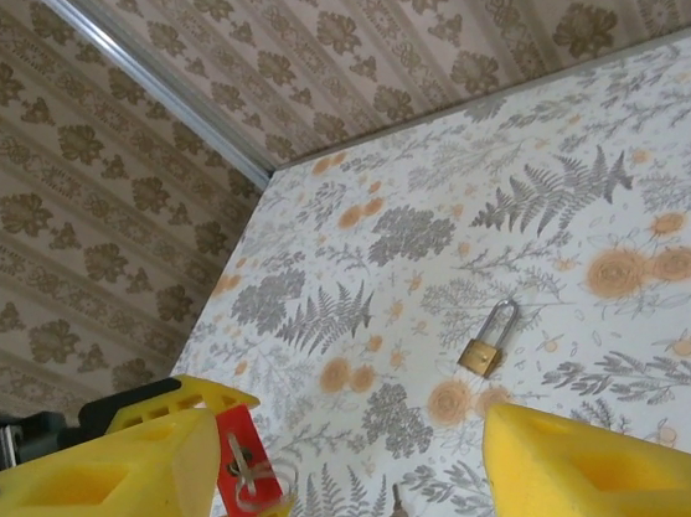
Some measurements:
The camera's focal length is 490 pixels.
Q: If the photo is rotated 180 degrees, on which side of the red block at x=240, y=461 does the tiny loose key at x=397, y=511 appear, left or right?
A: Left
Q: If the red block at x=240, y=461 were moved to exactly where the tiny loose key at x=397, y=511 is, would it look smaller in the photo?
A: Yes
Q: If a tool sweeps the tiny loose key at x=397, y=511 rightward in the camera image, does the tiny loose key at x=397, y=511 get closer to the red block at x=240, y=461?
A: No
